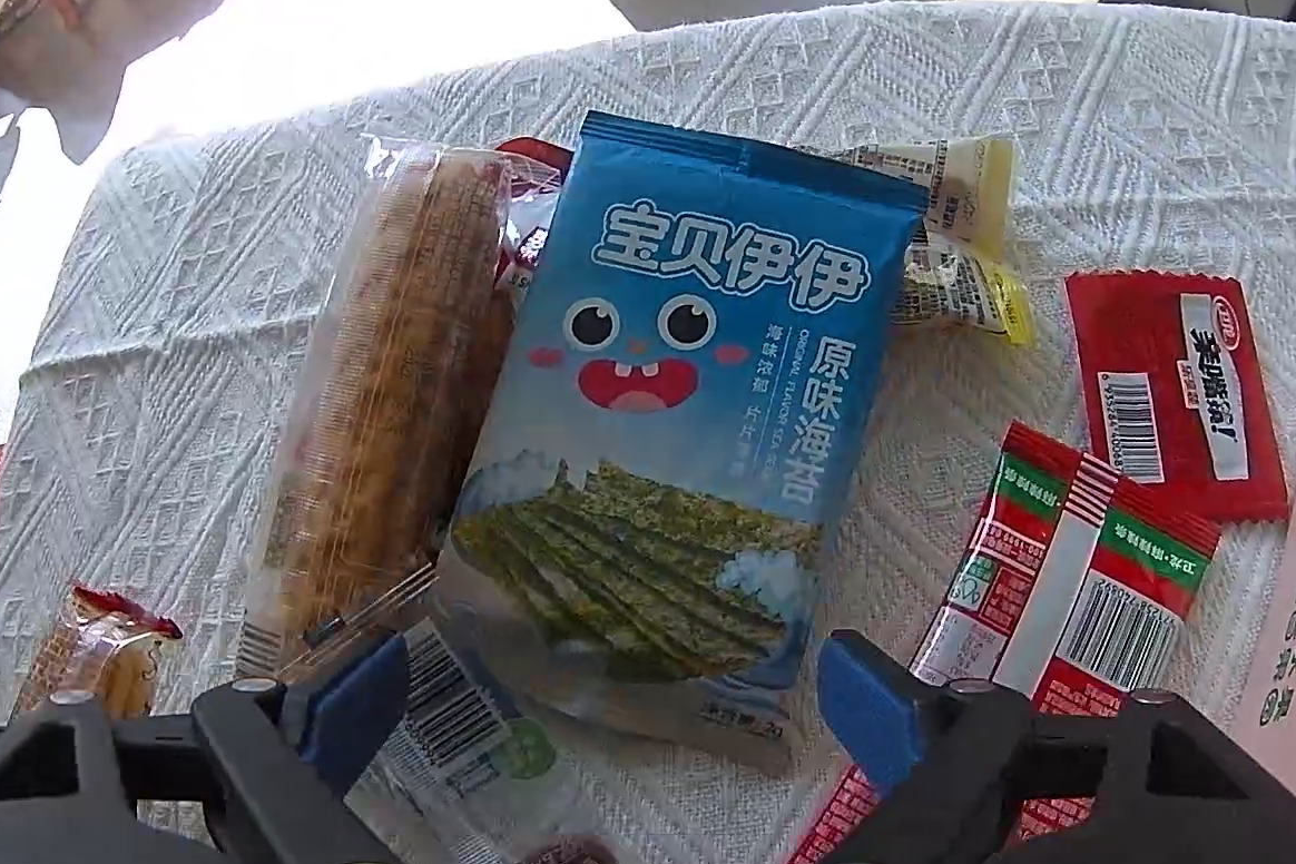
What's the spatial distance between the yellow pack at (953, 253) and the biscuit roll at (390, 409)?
Close to 15.5 centimeters.
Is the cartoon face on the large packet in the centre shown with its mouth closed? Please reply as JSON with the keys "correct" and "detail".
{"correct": false, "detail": "The cartoon face is shown with its mouth open."}
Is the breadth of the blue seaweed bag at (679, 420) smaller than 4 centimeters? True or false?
false
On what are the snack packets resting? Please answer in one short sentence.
The snack packets are resting on a white textured cloth.
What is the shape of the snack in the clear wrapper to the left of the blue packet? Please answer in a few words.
Long and roughly cylindrical
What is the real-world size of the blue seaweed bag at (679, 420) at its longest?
around 15.0 centimeters
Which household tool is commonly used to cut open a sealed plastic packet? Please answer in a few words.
A pair of scissors
